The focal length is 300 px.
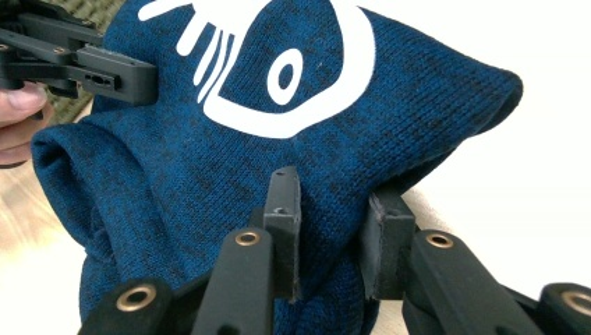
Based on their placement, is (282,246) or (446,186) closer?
(282,246)

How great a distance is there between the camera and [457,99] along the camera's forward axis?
72 mm

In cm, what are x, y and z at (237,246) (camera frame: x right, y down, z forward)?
(-1.2, 1.7, 6.4)

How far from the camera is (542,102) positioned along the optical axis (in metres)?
0.158

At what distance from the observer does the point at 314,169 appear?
9.0 centimetres

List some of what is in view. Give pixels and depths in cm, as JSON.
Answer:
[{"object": "blue knit", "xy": [279, 126], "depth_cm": 11.5}]

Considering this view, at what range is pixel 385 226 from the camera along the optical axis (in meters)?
0.071

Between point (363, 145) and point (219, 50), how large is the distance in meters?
0.106

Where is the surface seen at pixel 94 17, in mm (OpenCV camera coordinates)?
(-202, -151, 303)

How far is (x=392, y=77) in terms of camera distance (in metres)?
0.082

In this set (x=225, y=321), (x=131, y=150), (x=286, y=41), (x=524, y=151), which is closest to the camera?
(x=225, y=321)

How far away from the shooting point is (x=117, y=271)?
0.503 ft

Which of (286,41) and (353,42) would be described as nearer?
(353,42)

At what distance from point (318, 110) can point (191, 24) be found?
0.373 feet

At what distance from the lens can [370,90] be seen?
0.086 meters

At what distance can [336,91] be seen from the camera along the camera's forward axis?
0.308 feet

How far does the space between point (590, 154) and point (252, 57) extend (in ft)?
0.533
